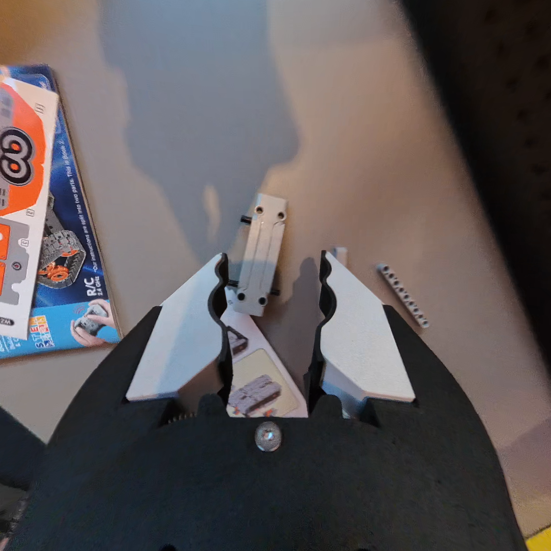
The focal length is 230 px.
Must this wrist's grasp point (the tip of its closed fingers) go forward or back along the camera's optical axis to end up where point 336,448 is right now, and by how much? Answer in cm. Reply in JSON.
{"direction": "back", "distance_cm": 10.5}

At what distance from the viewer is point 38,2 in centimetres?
13.6

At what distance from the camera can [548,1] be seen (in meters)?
0.147

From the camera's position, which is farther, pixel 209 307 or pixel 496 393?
pixel 496 393

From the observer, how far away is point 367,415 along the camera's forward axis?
0.061m

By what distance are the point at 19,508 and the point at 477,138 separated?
0.415 meters

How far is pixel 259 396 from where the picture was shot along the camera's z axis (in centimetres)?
20.3

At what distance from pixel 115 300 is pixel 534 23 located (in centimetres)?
34.2

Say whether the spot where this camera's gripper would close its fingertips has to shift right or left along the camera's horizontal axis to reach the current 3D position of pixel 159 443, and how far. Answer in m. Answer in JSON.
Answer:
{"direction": "left", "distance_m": 0.024}

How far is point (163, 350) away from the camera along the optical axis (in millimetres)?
74

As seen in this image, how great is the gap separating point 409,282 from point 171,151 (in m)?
0.213

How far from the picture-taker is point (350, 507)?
4.1 centimetres

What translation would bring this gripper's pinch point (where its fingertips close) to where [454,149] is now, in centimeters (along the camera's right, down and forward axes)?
(14.0, -8.4, 2.8)

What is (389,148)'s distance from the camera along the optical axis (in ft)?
0.576

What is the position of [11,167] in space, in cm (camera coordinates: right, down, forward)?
(-17.0, -7.0, 14.9)

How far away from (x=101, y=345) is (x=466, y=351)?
1.061ft

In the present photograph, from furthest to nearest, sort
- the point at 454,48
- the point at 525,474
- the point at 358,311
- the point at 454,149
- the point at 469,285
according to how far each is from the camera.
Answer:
the point at 525,474, the point at 469,285, the point at 454,149, the point at 454,48, the point at 358,311

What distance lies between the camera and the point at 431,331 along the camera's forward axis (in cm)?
21.3

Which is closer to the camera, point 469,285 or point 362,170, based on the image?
point 362,170

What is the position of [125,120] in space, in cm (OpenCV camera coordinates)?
(-9.9, -10.3, 15.3)

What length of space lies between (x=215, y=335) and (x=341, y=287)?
0.186 ft

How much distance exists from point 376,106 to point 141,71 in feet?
0.530

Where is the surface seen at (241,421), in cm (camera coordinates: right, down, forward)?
(-0.8, 3.3, 5.3)

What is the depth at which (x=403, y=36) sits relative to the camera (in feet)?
0.528

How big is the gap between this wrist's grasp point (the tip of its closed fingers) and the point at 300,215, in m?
0.046

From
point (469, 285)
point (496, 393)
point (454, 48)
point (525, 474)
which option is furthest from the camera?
point (525, 474)

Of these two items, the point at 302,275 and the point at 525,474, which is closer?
the point at 302,275
